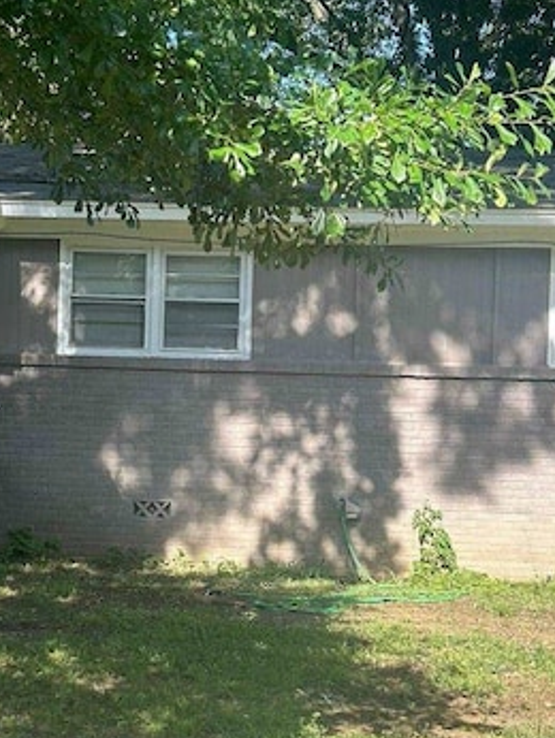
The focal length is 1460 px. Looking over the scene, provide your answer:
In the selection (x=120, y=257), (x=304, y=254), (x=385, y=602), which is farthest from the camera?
(x=120, y=257)

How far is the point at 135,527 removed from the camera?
40.9ft

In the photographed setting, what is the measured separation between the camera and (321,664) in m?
8.18

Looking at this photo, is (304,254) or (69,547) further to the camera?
(69,547)

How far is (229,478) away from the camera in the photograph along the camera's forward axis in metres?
12.5

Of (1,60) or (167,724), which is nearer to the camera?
(1,60)

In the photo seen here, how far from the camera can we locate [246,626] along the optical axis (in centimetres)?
935

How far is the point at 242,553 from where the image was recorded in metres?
12.4

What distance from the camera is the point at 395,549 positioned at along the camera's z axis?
12.3 meters

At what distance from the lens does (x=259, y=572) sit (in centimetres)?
1207

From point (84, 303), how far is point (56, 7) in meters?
7.94

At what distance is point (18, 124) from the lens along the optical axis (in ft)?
19.2

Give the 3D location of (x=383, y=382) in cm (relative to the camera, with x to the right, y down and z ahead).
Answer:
(90, 12, 1241)

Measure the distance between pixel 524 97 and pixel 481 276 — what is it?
282 inches

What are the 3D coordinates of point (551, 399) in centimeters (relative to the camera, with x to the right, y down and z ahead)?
(229, 26, 1224)

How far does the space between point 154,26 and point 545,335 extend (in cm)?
796

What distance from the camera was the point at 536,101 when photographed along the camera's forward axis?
516 centimetres

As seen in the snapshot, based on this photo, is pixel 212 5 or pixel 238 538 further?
pixel 238 538

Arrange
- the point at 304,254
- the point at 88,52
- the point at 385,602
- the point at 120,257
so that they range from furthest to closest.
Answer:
the point at 120,257 > the point at 385,602 > the point at 304,254 > the point at 88,52

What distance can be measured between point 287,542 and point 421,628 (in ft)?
9.98

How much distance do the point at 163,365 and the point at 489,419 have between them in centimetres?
282

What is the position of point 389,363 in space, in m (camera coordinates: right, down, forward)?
(0.95, -0.04, 12.37)

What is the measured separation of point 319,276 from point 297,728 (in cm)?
627
